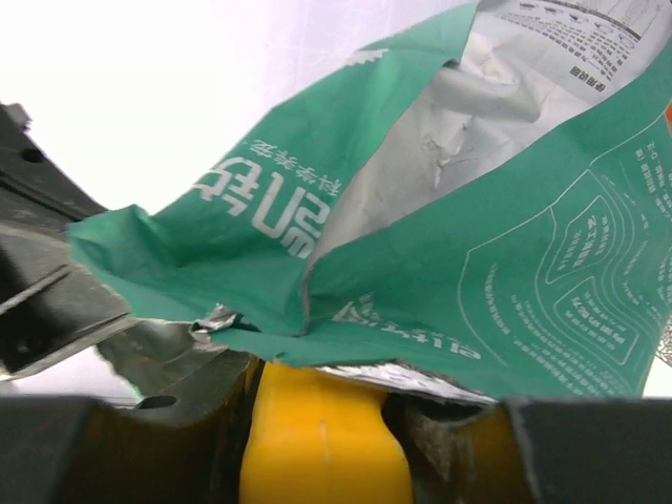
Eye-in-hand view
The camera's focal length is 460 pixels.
> How far is the surface at column 491, row 384 from me, looking through this camera? A rough figure will do.
8 cm
> Can you see whether the surface at column 308, row 275 or the surface at column 568, row 250 is farther from the camera?
The surface at column 568, row 250
> Let me know the depth of the surface at column 278, row 391. A rough figure will do.
8 cm
> Distance of the surface at column 36, row 40 from the lens? A rough figure will do.
52 cm
> How far into the scene is the surface at column 319, row 371, counting from the camera? A rough figure will do.
8 cm
